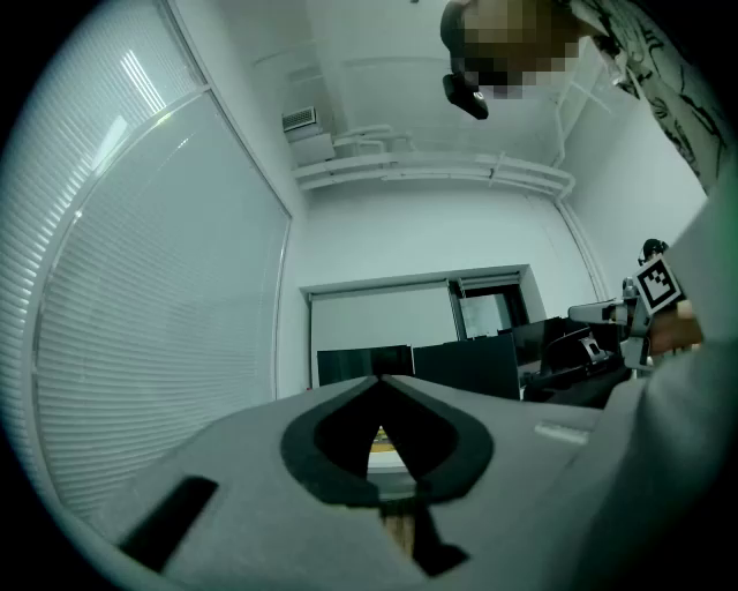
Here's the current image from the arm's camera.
- distance camera to pixel [303, 155]: 1.39 metres
- range to pixel [452, 254]: 1.44 metres
- pixel [242, 381] z distance from camera: 0.73 metres
- true distance pixel [467, 209] to pixel [484, 236]: 0.36 metres
- estimated depth of pixel [386, 209]: 1.66 metres
- pixel [242, 381] to pixel [452, 254] straight line: 1.75 metres
- line length pixel [475, 293] to pixel [303, 155]: 2.20 metres
- pixel [475, 293] observed depth: 1.61 metres
